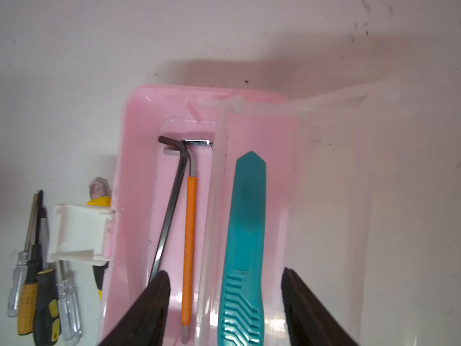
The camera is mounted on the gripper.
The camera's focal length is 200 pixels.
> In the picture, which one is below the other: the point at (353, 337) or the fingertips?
the point at (353, 337)
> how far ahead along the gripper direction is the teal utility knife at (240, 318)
0.020 metres
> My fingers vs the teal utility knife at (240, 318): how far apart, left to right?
0.015 metres to the right
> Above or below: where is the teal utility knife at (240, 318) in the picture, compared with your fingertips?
below
